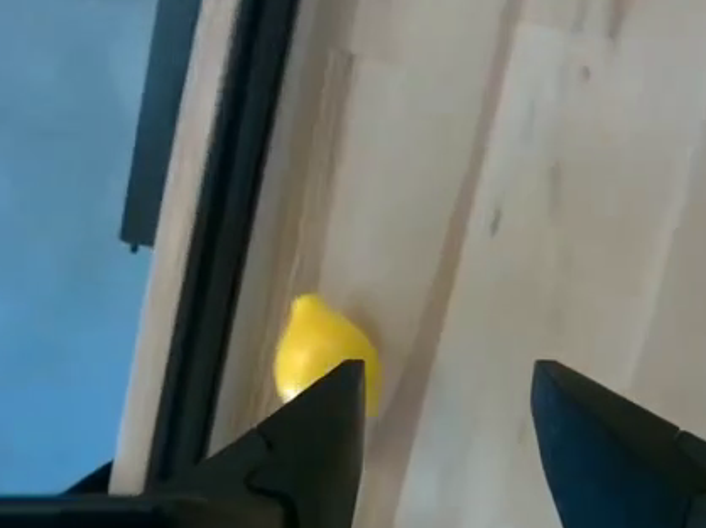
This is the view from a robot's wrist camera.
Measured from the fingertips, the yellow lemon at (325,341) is 14cm away.
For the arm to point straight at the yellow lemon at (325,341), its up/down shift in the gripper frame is 4cm down.
